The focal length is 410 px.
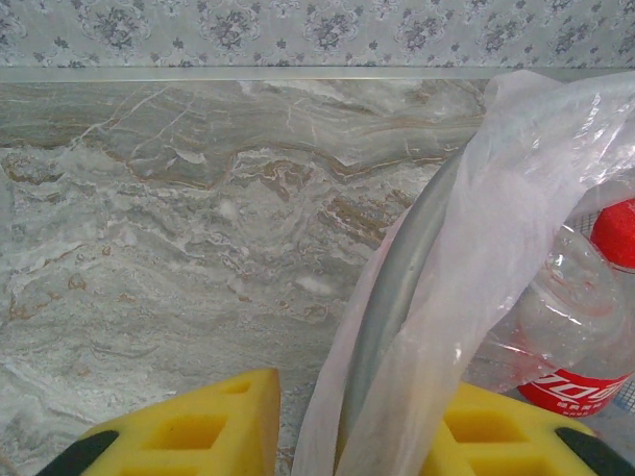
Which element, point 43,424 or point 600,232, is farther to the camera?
point 43,424

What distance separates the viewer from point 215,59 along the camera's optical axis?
1.577 feet

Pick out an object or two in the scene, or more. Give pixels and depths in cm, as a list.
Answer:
- crinkly translucent liner bag [490, 225]: 8.3 cm

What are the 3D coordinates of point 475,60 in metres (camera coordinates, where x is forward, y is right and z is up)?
(0.559, 0.221, 0.247)

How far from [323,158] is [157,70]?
0.705 ft

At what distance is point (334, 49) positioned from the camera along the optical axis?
50.0 centimetres

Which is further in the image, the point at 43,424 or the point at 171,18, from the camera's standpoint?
the point at 171,18

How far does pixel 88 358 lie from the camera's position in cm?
32.1

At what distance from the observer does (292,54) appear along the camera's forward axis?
1.625ft

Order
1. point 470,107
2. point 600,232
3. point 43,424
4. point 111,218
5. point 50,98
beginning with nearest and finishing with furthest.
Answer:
point 600,232 < point 43,424 < point 111,218 < point 50,98 < point 470,107

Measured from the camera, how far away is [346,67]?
0.51 m

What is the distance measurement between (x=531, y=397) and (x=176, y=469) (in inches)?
9.65

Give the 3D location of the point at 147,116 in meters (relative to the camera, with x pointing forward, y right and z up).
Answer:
(0.425, -0.176, 0.126)

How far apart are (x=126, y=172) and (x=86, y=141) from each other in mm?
54

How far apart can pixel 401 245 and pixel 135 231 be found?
0.34 metres

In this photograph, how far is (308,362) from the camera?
345mm

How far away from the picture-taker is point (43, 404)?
0.996ft

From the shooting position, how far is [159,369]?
12.84 inches
